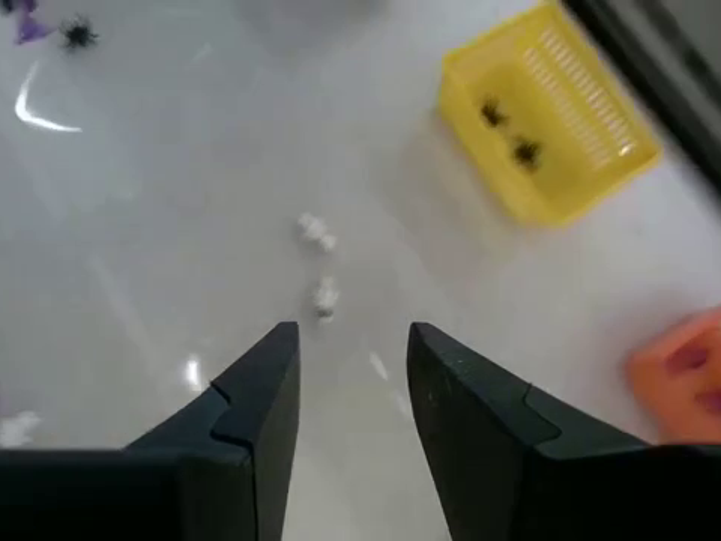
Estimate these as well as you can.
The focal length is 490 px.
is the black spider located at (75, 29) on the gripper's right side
Nope
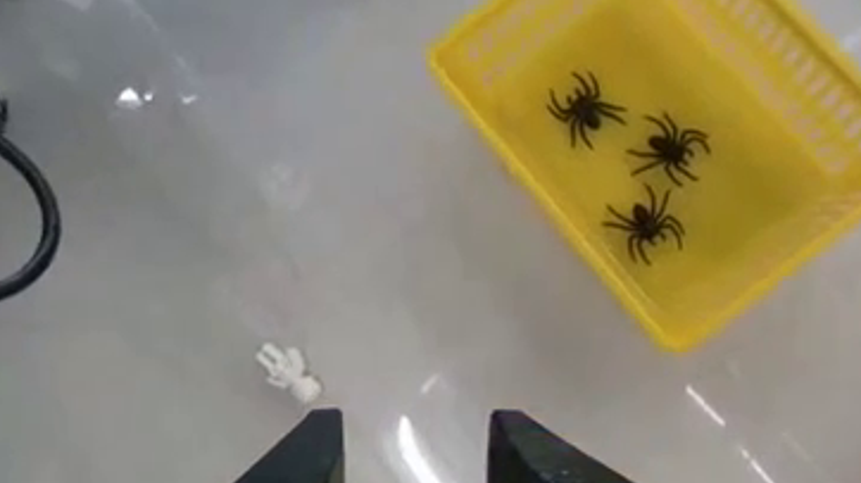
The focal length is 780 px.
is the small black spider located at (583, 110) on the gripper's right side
Yep
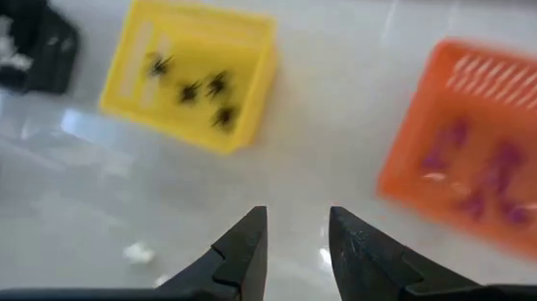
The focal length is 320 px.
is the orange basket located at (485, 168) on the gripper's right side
Yep
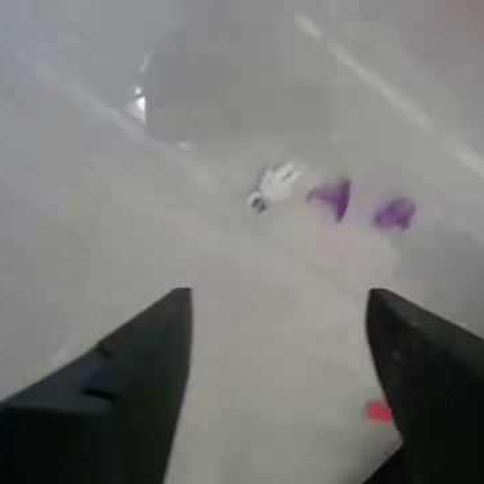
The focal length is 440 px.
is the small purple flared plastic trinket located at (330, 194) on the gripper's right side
Yep
